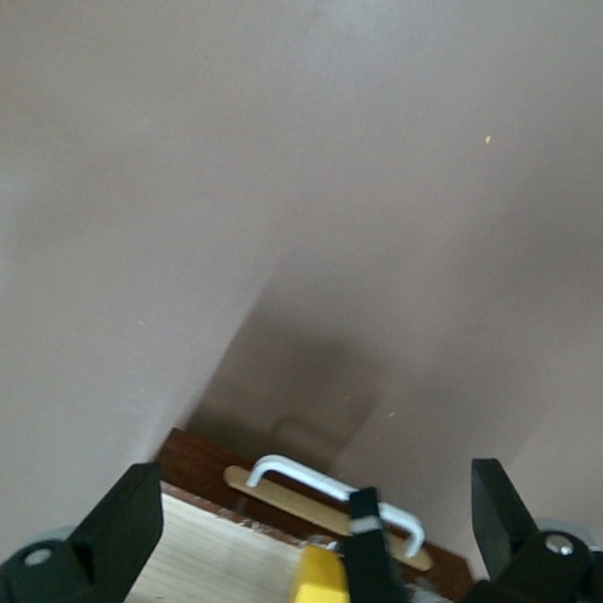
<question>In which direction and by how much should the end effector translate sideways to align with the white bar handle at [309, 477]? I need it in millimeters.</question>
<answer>left by 24</answer>
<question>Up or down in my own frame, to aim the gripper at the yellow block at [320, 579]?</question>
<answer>down</answer>
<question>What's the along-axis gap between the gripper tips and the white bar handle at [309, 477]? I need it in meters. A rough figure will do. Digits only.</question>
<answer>0.28</answer>
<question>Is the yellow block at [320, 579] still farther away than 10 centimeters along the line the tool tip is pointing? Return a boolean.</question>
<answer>True</answer>
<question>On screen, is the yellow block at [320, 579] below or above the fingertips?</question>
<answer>Below</answer>
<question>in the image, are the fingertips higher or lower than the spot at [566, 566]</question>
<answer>Higher</answer>
